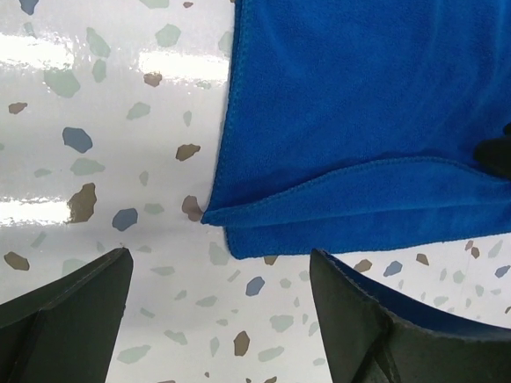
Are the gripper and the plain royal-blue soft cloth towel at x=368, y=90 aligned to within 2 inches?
no
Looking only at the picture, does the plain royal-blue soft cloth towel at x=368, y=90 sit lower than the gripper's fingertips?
no
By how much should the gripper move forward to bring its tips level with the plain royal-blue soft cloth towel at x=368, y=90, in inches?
4.9 inches
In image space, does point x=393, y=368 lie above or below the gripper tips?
below
